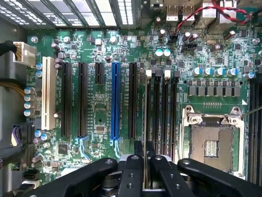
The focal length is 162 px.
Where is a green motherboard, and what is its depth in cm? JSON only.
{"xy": [98, 115], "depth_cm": 20.1}
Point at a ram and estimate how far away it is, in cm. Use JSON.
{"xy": [145, 123], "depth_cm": 19.3}
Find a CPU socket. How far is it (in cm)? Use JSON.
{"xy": [213, 141], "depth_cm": 19.3}
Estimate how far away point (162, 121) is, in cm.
19.4
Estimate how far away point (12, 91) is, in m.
0.189
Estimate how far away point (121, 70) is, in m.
0.199
